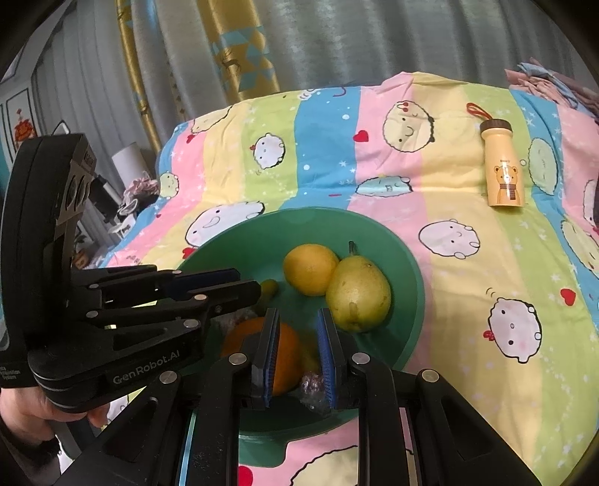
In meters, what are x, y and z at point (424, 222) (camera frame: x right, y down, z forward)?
(0.170, -0.044, 0.274)

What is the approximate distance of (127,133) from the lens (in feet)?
3.017

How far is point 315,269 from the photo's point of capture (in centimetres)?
21.3

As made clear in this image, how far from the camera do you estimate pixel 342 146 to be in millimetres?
379

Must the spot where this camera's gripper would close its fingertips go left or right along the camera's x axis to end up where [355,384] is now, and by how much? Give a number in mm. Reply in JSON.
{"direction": "right", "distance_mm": 19}

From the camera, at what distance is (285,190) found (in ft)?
1.532

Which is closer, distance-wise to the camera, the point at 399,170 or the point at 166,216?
the point at 399,170

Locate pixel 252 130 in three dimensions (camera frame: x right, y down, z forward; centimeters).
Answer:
(-9.8, -26.9, 43.7)

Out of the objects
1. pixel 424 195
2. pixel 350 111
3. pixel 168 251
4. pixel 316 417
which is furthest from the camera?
pixel 168 251

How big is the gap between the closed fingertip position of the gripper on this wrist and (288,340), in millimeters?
42

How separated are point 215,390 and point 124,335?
1.81 inches

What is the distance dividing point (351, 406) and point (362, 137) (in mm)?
399

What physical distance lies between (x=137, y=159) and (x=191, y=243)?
946 millimetres

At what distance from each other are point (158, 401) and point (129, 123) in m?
1.467

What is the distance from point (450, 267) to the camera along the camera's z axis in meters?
0.210

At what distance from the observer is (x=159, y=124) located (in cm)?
79.5

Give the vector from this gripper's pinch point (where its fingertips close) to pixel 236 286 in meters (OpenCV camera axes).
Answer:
(-0.040, -0.017, 0.013)

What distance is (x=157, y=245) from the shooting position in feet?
1.383

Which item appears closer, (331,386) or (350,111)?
(331,386)

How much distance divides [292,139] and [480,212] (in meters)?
0.361

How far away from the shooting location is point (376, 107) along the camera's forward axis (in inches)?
13.19

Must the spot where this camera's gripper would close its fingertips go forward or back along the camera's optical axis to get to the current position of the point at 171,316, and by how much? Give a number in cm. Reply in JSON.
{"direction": "back", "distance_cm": 3.2}

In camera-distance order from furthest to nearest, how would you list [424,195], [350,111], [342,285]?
[350,111], [424,195], [342,285]

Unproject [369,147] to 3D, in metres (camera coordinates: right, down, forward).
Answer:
(0.123, -0.185, 0.353)

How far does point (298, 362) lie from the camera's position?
156 millimetres

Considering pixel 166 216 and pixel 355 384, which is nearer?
pixel 355 384

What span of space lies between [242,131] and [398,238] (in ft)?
1.426
